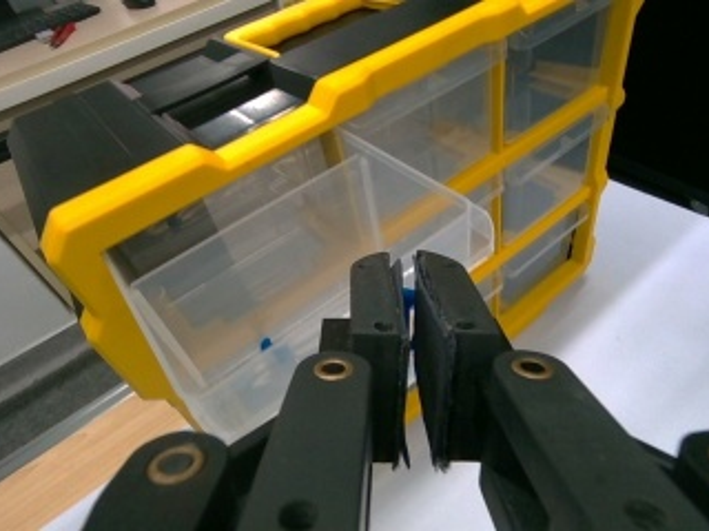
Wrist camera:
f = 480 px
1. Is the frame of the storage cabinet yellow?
Yes, the frame of the cabinet is yellow.
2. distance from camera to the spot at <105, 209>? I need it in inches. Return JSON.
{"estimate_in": 7.1}
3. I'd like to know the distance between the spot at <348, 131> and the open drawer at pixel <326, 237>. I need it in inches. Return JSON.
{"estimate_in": 2.1}
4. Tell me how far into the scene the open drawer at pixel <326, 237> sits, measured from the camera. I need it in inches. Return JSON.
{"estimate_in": 9.0}
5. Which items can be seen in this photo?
A black and yellow storage cabinet with clear drawers, a black gripper, small blue objects, a white surface and part of a keyboard are visible.
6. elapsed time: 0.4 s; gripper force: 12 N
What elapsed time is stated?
The stated elapsed time is 0.4 s.
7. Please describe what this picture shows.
The picture shows a black gripper in front of a yellow and black storage cabinet, with one of its transparent drawers pulled open.
